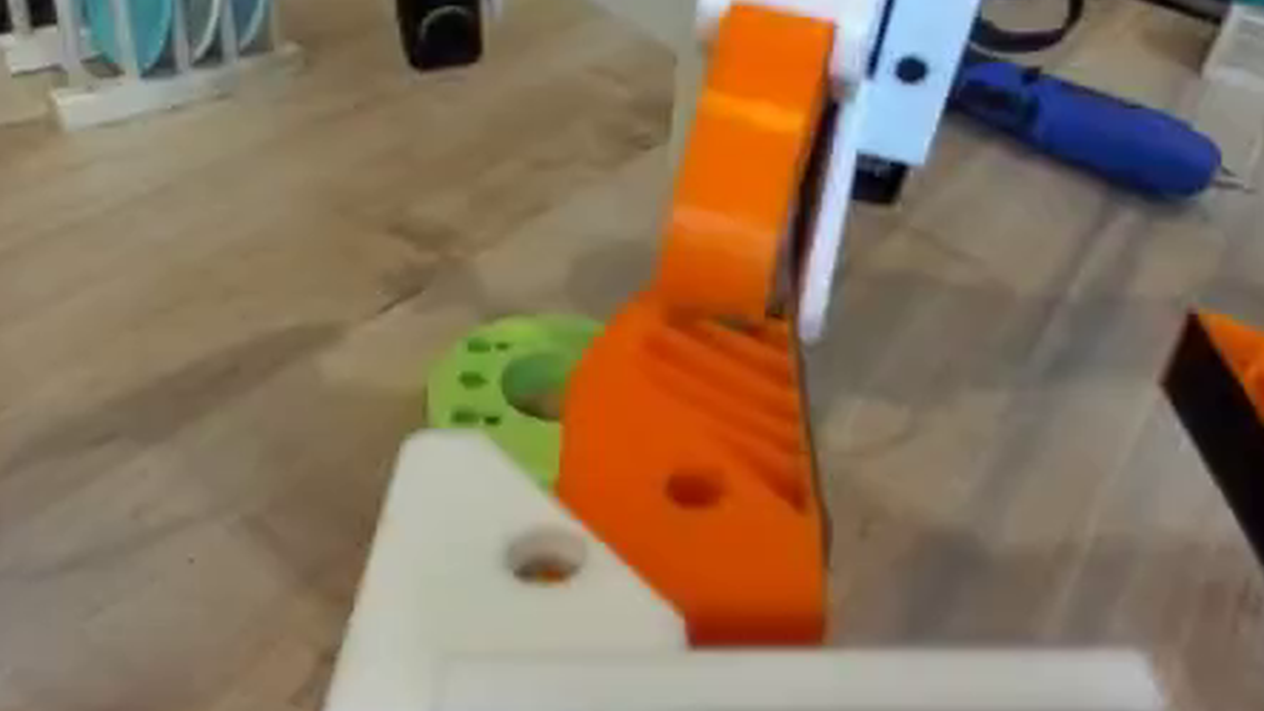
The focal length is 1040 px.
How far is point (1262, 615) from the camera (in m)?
0.37
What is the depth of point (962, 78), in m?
0.65
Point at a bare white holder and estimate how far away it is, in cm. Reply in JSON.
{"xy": [109, 92], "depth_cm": 51.7}
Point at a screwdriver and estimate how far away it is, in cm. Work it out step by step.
Location: (1117, 138)
Opposite edges: (1081, 167), (1108, 95)
Size in pixels = sqrt((1108 - 1081)**2 + (167 - 95)**2) = 77 px
True size ~ 4.5 cm
Depth = focal length * true size / size in pixels = 1040 * 4.5 / 77 = 60.8 cm
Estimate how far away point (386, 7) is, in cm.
68.1
